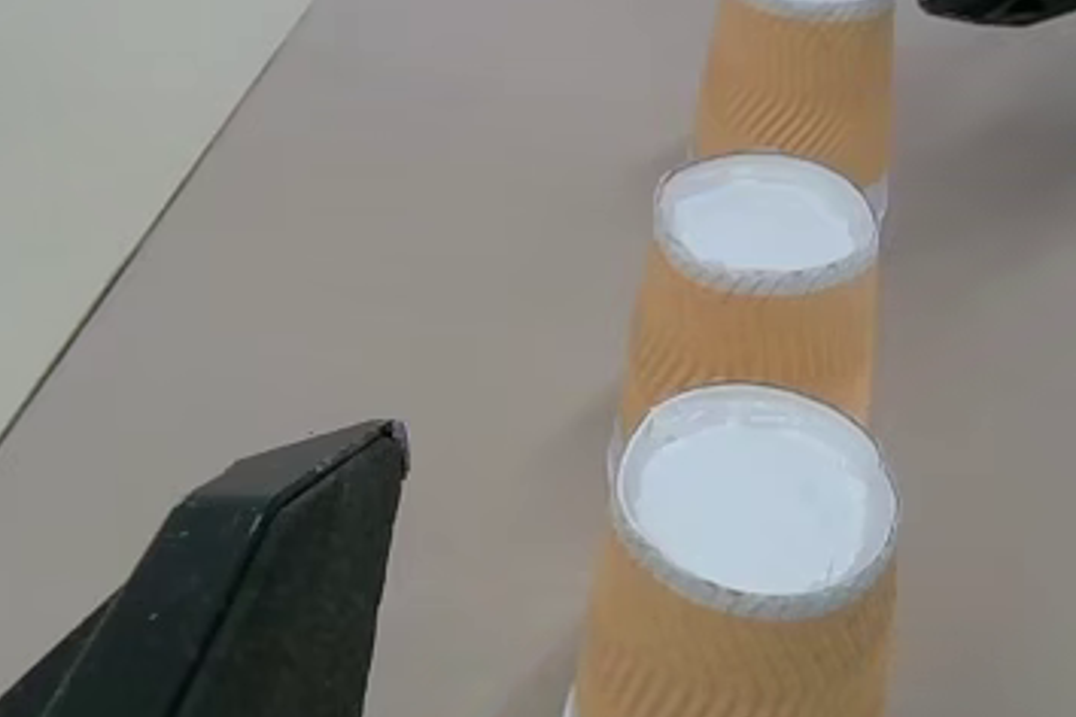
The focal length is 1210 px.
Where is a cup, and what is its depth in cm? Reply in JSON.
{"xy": [724, 706], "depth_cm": 20.2}
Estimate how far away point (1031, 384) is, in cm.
35.8
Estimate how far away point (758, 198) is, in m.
0.273
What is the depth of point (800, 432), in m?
0.216
